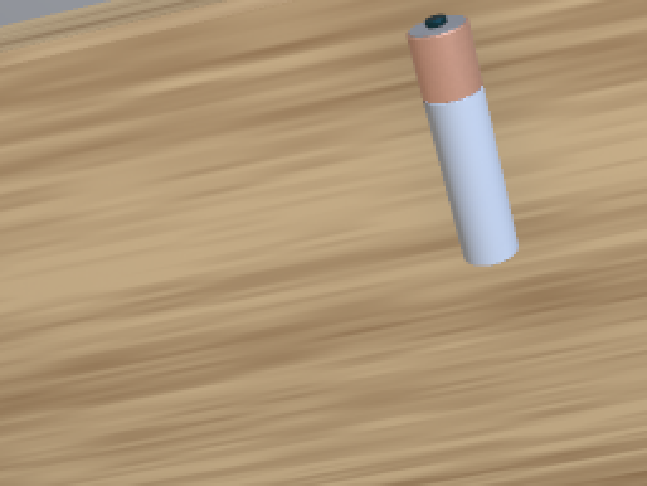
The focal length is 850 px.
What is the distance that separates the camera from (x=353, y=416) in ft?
0.604

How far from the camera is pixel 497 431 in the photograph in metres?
0.185

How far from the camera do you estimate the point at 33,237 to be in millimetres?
166

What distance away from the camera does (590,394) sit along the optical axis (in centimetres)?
17.8

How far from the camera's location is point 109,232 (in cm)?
16.4

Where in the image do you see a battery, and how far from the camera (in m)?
(464, 137), 0.140 m

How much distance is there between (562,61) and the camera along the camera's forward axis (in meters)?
0.144

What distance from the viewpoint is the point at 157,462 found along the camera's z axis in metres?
0.192

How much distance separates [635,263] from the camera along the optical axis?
16.2 cm
